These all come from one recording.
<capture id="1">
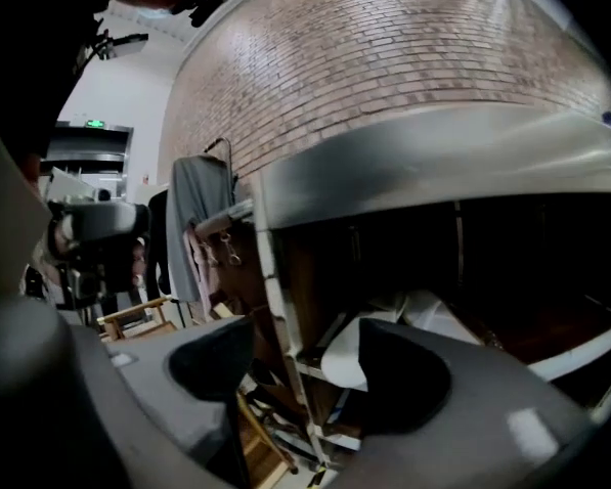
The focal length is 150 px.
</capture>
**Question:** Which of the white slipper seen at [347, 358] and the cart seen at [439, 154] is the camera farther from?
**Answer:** From the camera's viewpoint, the farther of the white slipper seen at [347, 358] and the cart seen at [439, 154] is the white slipper.

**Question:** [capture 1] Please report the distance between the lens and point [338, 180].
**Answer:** The distance from the camera to point [338, 180] is 13.1 cm.

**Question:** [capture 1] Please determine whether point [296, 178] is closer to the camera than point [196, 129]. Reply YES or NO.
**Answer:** YES

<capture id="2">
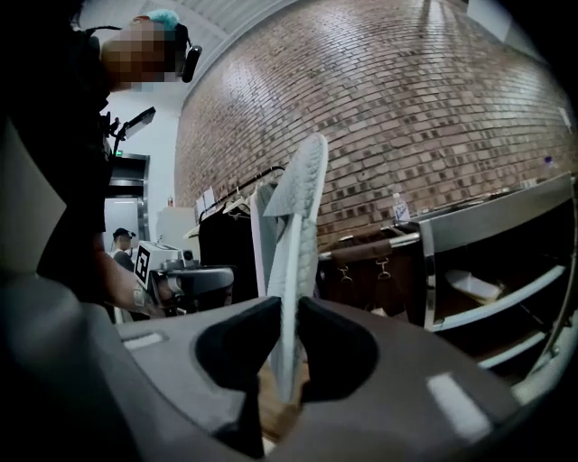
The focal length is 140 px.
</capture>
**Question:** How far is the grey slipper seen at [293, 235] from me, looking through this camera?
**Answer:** In this image, the depth of the grey slipper seen at [293, 235] is roughly 10.7 cm.

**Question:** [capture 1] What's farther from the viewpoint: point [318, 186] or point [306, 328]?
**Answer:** Depth comparison of point [318, 186] and point [306, 328]: the farther is point [306, 328].

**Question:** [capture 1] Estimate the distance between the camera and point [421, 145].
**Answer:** Seen from the camera, point [421, 145] lies at a depth of 9.1 cm.

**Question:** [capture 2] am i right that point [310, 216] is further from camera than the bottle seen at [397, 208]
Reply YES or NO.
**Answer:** NO

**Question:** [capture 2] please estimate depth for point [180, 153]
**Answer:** The z-distance from the camera to point [180, 153] is 200.2 cm.

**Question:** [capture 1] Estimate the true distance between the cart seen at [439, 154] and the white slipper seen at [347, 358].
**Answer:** Straight-line distance, the cart seen at [439, 154] to the white slipper seen at [347, 358]: 29.0 cm.

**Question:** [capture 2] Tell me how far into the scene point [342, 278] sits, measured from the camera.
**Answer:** From the look of it, point [342, 278] is 37.3 cm from the camera.

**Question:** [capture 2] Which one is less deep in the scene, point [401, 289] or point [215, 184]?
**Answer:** Point [401, 289] and point [215, 184] differ in depth, and the closer of them is point [401, 289].

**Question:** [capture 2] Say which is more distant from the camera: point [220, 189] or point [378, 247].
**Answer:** For point [220, 189] versus point [378, 247], the deeper object is point [220, 189].

